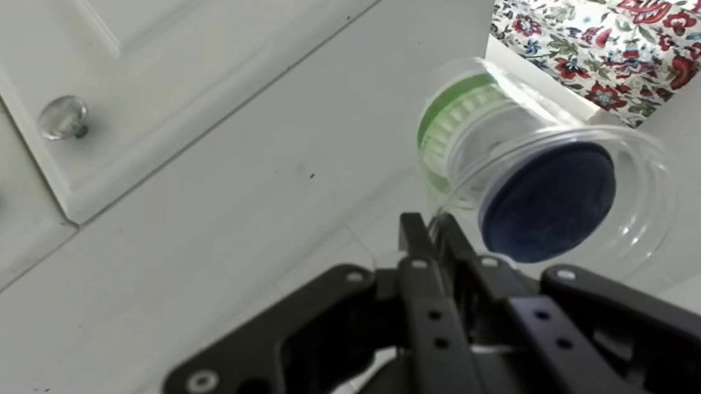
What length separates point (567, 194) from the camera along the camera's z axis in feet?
0.558

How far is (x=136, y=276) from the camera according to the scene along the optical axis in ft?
1.174

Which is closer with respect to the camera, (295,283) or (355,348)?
(355,348)

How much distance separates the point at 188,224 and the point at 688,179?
1.802 ft

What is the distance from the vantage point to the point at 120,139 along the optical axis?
282mm

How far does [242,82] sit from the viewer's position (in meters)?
0.292

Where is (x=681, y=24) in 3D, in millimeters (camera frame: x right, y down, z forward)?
(367, -191, 513)

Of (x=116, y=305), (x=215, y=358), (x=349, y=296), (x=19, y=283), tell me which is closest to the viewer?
(x=215, y=358)

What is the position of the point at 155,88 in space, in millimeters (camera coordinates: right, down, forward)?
(-124, -69, 291)

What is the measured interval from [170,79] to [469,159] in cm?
21.0

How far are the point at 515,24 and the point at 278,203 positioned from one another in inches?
15.66

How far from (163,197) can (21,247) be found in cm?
8.5

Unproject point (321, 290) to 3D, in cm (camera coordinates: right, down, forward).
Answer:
(-0.7, 2.3, 11.4)

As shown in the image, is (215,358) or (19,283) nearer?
(215,358)

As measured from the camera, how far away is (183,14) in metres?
0.310

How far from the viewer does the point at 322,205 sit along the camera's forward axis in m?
0.494

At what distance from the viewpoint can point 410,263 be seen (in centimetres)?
12.8

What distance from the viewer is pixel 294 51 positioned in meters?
0.304

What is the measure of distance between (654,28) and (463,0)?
0.295 m

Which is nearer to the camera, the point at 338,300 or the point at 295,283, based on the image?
the point at 338,300

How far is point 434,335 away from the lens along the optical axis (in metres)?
0.091

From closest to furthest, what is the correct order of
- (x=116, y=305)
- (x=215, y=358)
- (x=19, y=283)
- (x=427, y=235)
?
(x=215, y=358), (x=427, y=235), (x=19, y=283), (x=116, y=305)

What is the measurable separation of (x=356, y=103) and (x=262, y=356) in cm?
32.6
